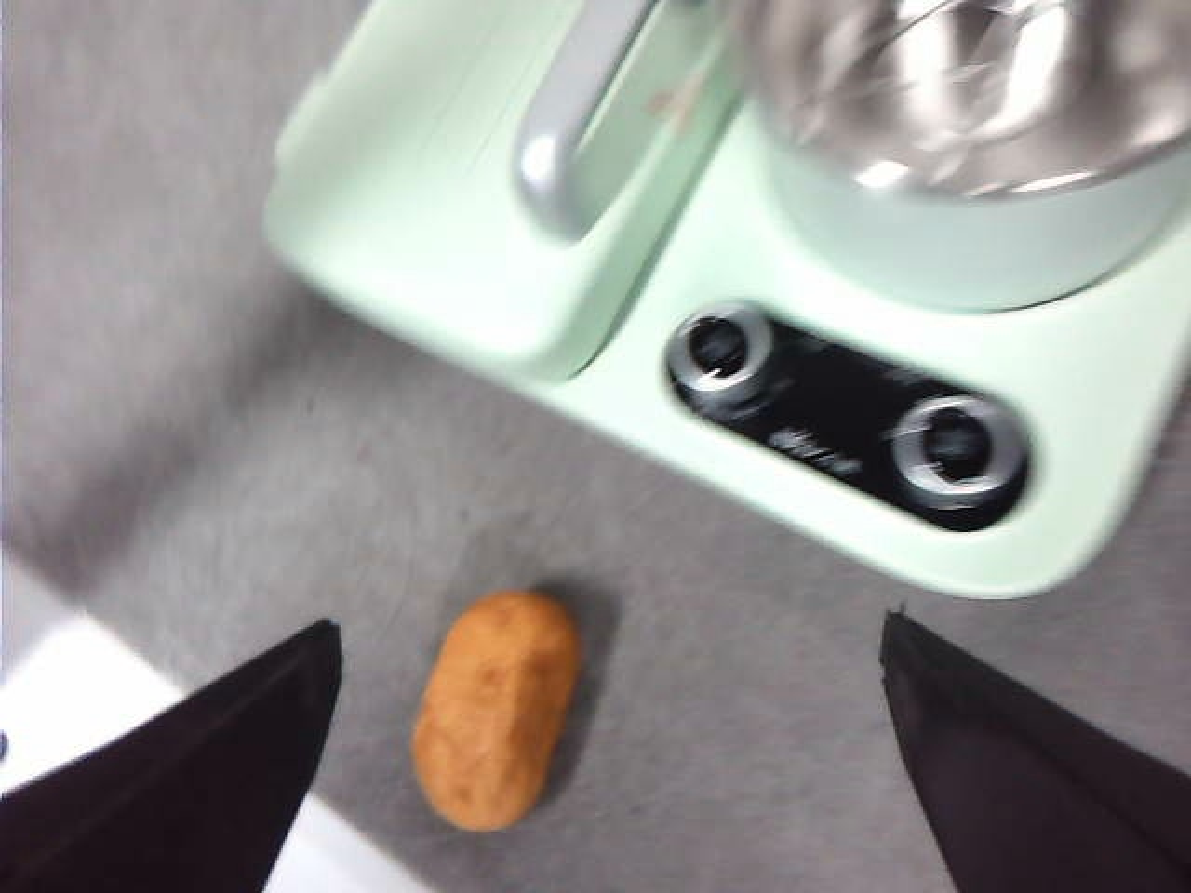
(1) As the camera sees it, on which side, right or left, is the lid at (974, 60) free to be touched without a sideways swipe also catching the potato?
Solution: right
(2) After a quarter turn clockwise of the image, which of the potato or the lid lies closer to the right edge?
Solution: the lid
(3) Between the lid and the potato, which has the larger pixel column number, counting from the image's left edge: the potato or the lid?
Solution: the lid
